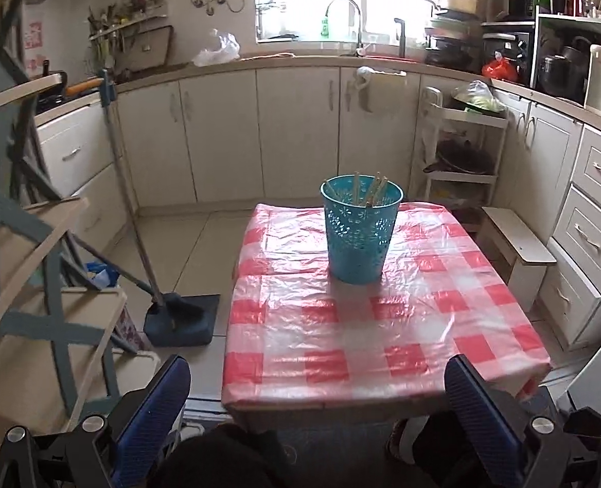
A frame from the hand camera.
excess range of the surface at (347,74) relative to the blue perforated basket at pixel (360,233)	0.772 metres
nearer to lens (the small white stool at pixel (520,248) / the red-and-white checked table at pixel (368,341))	the red-and-white checked table
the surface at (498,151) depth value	1.203 metres
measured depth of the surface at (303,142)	1.454 metres
